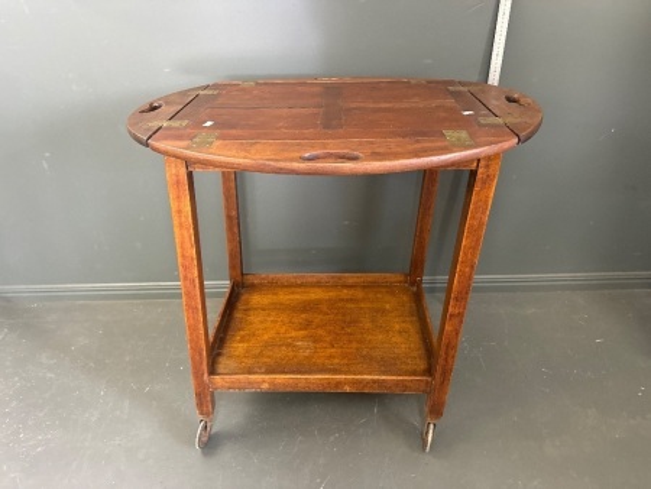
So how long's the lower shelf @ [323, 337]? 0.53 m
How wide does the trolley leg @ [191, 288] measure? 0.04 m
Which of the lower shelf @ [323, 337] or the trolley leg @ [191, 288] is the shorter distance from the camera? the trolley leg
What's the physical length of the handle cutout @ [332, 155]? 0.11 m
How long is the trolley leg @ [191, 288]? 0.58 m
